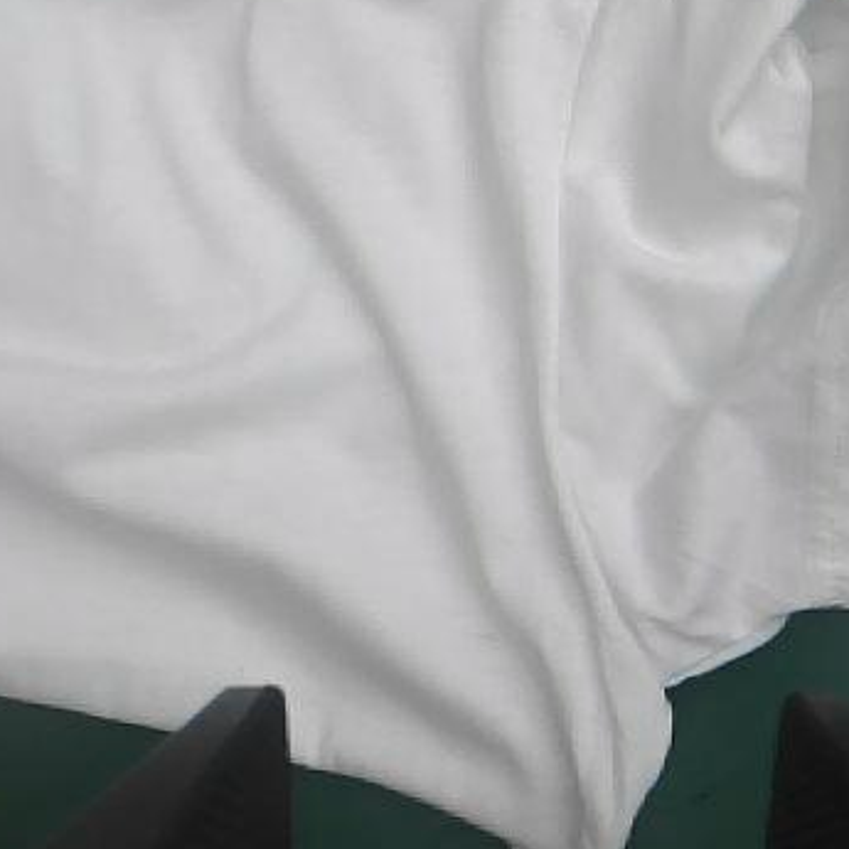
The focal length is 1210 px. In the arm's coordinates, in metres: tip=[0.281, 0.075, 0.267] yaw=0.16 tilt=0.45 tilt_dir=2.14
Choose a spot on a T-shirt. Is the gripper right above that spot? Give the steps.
T-shirt: pixel (390, 323)
Spot straight below the gripper: (654, 629)
Error right in the picture ≈ -0.069 m
Error up in the picture ≈ 0.076 m
Picture right, in the arm's axes = (cos(yaw), sin(yaw)) = (cos(0.16), sin(0.16)) = (0.987, 0.159)
Picture up, in the arm's axes = (-sin(yaw), cos(yaw)) = (-0.159, 0.987)
Move = error right × picture right + error up × picture up = -0.069 × (0.987, 0.159) + 0.076 × (-0.159, 0.987) = (-0.080, 0.064) m
Target = tip + move = (0.281, 0.075) + (-0.080, 0.064) = (0.201, 0.139) m
Distance to move = √((-0.080)² + 0.064²) = 0.102 m
Lined up (within 0.02 m)? 0.102 ≥ 0.02, so no
